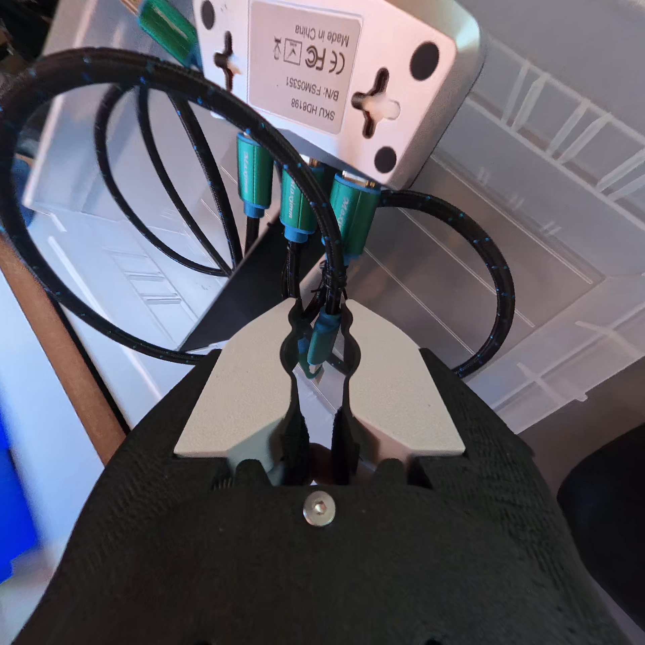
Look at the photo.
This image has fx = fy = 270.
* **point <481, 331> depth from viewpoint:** 6.7 in
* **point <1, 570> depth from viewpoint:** 12.7 in
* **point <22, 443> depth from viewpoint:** 14.1 in
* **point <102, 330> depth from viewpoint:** 4.8 in
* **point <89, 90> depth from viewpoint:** 6.1 in
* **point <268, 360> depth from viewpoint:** 3.5 in
